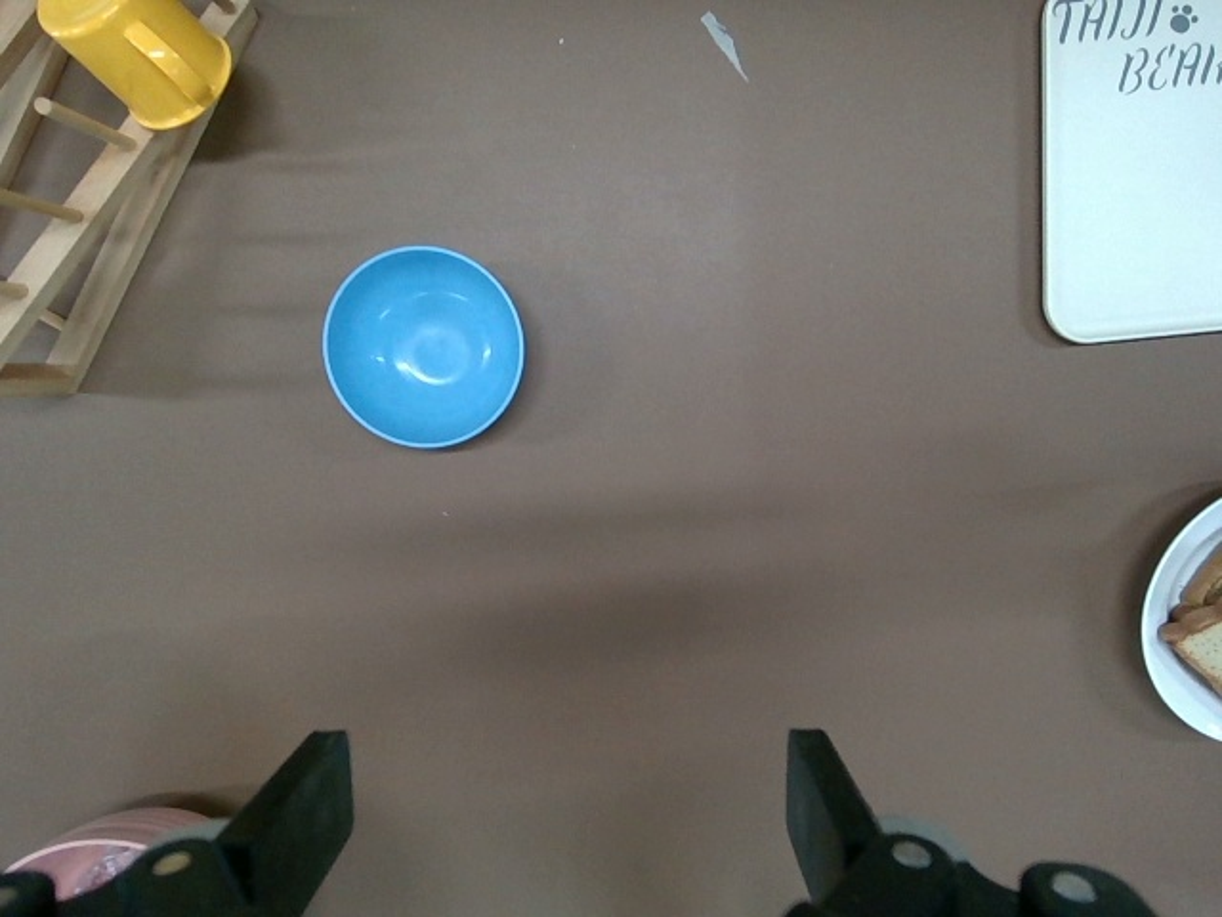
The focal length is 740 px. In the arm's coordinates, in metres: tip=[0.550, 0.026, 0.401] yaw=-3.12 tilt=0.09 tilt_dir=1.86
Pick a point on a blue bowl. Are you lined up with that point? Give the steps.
Blue bowl: at (422, 333)
Spot straight below the gripper: (590, 455)
Offset right in the picture ~ -0.118 m
Offset up in the picture ~ 0.094 m
Picture right, in the arm's axes = (cos(yaw), sin(yaw)) = (cos(-3.12), sin(-3.12)) = (-1.000, -0.022)
Picture up, in the arm's axes = (-sin(yaw), cos(yaw)) = (0.022, -1.000)
Move = offset right * picture right + offset up * picture up = -0.118 * (-1.000, -0.022) + 0.094 * (0.022, -1.000) = (0.120, -0.091) m
Goal = tip + move = (0.550, 0.026) + (0.120, -0.091) = (0.670, -0.065) m
Distance to move = sqrt(0.120**2 + (-0.091)**2) = 0.151 m
Lined up (within 0.02 m)? 0.151 >= 0.02, so no
